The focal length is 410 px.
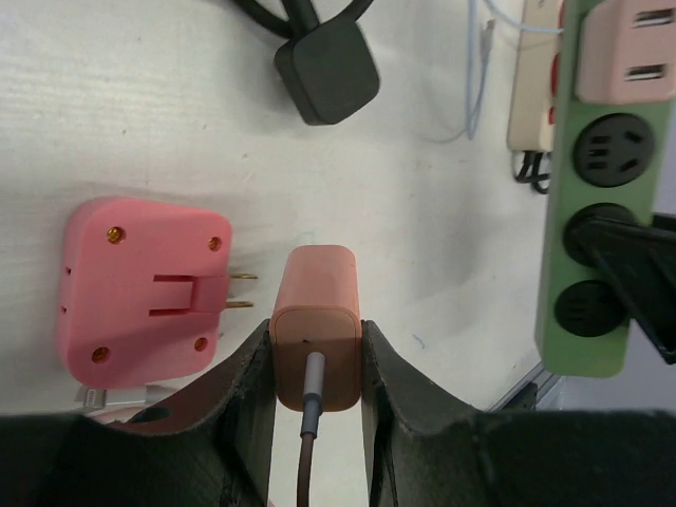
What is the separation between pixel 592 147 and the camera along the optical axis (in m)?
0.204

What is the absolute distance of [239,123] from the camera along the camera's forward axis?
0.569ft

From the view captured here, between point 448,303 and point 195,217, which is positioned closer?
point 195,217

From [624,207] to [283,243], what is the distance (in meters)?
0.177

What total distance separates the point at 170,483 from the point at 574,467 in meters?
0.045

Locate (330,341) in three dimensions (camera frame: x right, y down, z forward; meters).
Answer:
(-0.004, 0.025, 0.121)

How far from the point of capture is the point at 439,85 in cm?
28.0

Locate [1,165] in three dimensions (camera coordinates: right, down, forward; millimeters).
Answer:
(-100, -27, 119)

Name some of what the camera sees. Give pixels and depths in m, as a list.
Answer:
- red-pink adapter (142, 290): 0.139 m
- black plug (327, 72): 0.164 m
- salmon-pink plug (317, 317): 0.118 m

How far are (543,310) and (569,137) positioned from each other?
0.332 ft

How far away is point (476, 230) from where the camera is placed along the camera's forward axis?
36.3 centimetres

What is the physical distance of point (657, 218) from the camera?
237 millimetres

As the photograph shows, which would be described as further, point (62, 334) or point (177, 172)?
point (177, 172)

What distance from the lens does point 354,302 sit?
12.5cm

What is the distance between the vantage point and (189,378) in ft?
0.578

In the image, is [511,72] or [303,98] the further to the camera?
[511,72]

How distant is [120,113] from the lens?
0.139 meters

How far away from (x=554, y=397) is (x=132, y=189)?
0.741 metres
